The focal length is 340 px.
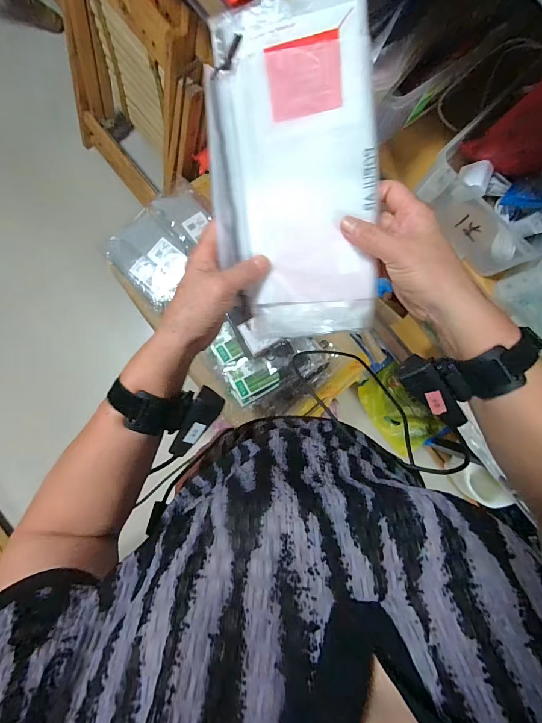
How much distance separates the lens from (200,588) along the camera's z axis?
174 mm

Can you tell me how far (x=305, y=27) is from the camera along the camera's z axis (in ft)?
0.789

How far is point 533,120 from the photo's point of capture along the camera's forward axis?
1.456 feet

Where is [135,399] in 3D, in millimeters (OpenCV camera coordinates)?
(-119, 32, 297)

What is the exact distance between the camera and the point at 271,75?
0.257 m

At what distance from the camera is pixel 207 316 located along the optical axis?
289 mm

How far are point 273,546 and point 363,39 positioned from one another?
1.144ft

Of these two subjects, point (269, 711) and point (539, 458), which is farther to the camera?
point (539, 458)

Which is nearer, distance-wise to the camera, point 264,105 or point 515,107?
point 264,105

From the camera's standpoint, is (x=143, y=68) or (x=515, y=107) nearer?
(x=515, y=107)

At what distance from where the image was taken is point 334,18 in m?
0.238

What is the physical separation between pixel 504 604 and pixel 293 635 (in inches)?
3.96

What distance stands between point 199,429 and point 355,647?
0.213 m

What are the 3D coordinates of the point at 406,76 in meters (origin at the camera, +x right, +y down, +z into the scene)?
(0.165, -0.352, 0.412)

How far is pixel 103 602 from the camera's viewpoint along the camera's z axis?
19.0 centimetres

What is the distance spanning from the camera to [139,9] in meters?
0.723

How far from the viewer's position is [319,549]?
19.8 cm

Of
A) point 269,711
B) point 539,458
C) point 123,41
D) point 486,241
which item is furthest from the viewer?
point 123,41

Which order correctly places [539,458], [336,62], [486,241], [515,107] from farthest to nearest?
[486,241] → [515,107] → [539,458] → [336,62]

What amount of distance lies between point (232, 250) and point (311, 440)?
0.631 feet

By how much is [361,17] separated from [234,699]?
1.335 feet

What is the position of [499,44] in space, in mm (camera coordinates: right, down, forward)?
(298, -415, 440)

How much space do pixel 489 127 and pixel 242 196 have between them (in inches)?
16.49
